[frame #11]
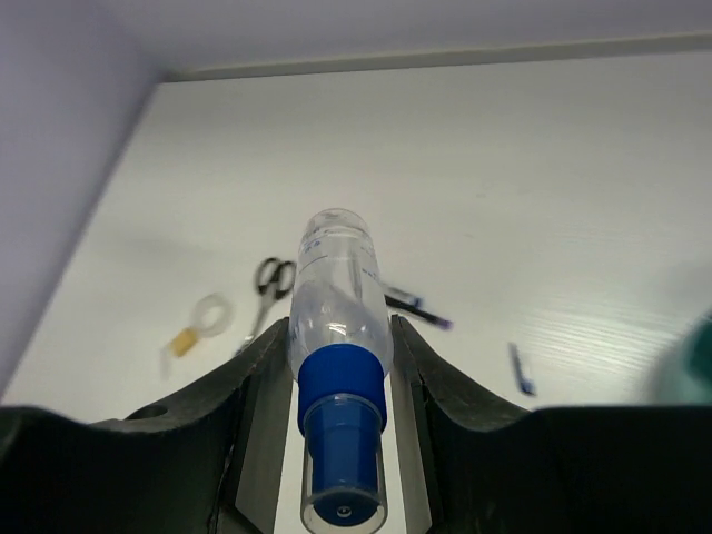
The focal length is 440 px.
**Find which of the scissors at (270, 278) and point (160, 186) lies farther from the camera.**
Point (160, 186).

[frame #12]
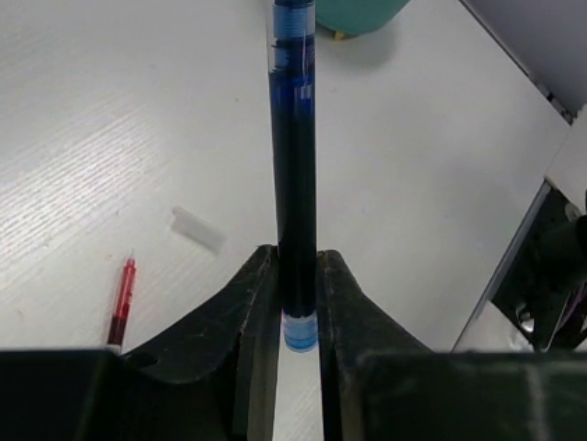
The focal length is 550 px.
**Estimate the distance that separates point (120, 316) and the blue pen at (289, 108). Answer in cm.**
28.0 cm.

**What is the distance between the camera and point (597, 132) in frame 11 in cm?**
47.0 cm.

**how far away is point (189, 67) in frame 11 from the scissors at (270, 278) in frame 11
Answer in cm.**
52.9 cm.

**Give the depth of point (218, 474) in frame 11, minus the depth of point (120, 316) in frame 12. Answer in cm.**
-29.2 cm.

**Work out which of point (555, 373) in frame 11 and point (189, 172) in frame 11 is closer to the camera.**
Point (555, 373) in frame 11.

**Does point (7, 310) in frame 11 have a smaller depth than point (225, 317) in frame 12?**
No.

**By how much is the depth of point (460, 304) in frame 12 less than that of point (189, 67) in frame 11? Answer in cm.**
33.3 cm.

